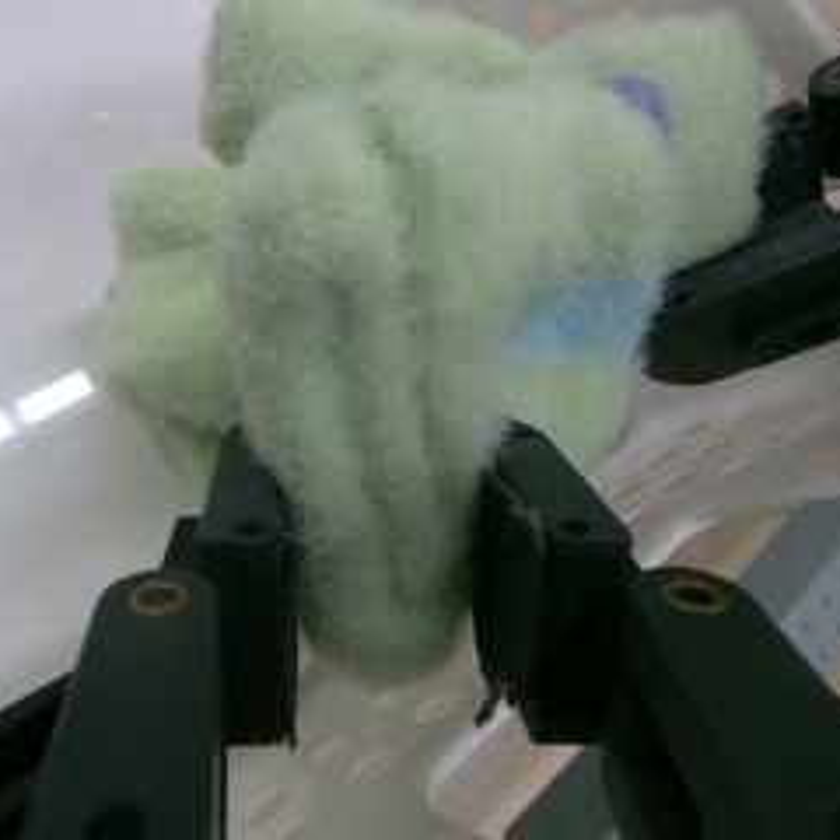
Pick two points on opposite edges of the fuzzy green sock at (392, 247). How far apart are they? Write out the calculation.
Physical size ≈ 6.7 cm
Opposite edges: (205, 127), (631, 402)
Size in the image = √((631 − 205)² + (402 − 127)²) = 507 px
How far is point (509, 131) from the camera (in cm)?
7.9
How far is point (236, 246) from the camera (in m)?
0.075
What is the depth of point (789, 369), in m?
0.167
